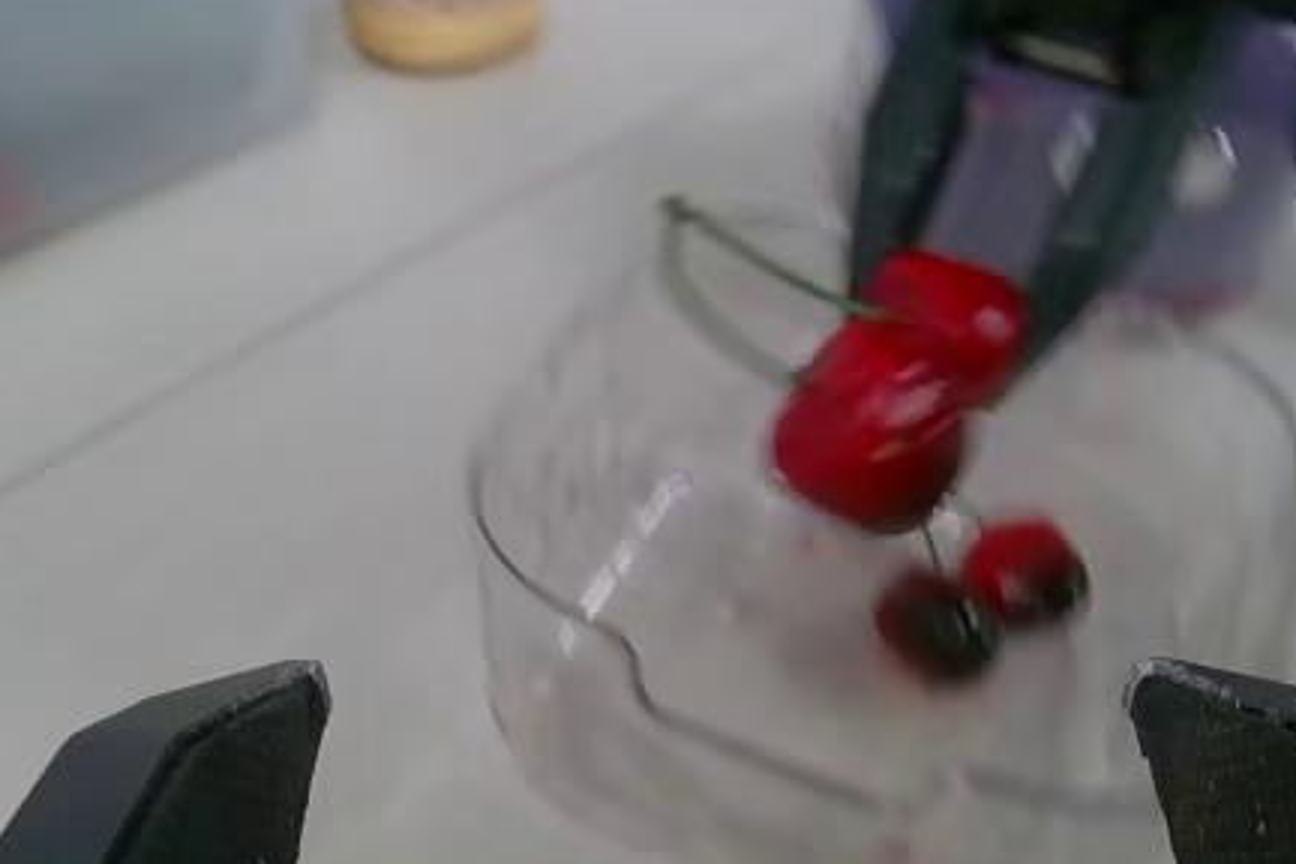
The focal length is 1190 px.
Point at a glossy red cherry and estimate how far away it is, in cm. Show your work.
Location: (871, 433)
Opposite edges: (801, 379), (951, 482)
Apparent size = sqrt((951 - 801)**2 + (482 - 379)**2) = 182 px
Real size ~ 3.1 cm
Depth = focal length * real size / apparent size = 1190 * 3.1 / 182 = 20.3 cm
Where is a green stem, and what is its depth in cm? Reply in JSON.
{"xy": [871, 313], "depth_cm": 19.7}
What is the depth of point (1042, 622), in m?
0.29
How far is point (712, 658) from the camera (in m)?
0.28
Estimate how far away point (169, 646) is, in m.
0.28
